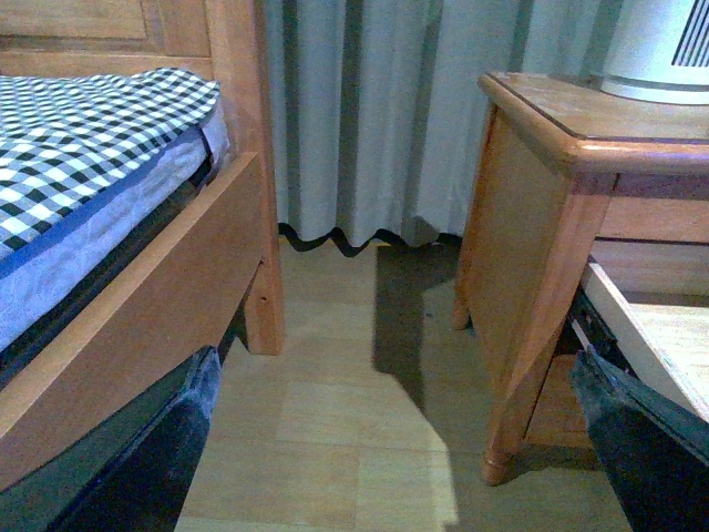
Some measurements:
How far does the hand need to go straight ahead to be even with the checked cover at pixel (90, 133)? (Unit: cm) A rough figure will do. 27 cm.
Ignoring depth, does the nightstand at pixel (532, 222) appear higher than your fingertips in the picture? Yes.
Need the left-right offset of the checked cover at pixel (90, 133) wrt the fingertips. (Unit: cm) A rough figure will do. Left 21 cm.
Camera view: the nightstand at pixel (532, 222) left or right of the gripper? Right.
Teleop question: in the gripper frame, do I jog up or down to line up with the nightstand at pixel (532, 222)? Down.
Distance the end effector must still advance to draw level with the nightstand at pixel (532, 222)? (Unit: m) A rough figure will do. 0.36 m.
